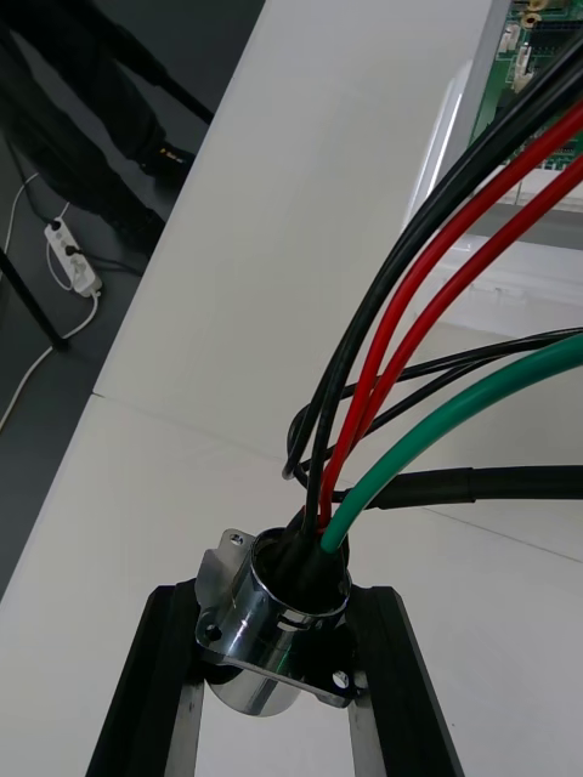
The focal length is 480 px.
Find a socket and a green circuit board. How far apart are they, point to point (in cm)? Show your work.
Socket: at (81, 276), depth ≈ 129.6 cm
Green circuit board: at (528, 37), depth ≈ 25.0 cm
Offset in the image plane ≈ 69.9 cm
Depth offset = 129.6 - 25.0 = 104.6 cm
Straight-line distance = sqrt(offset in the image plane^2 + depth offset^2) = sqrt(69.9^2 + 104.6^2) = 125.8 cm
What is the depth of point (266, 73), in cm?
49.1
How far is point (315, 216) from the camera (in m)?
0.424
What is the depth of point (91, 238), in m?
1.393
